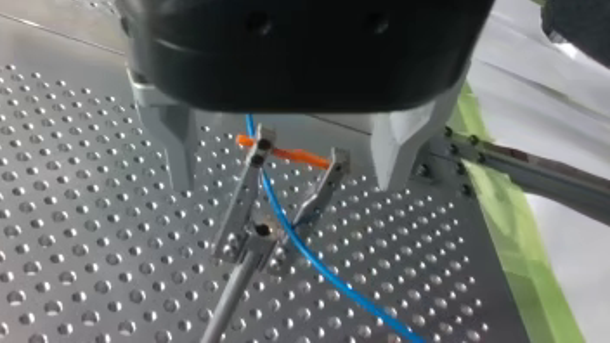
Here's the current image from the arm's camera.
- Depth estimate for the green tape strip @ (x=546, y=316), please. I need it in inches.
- 15.3 in
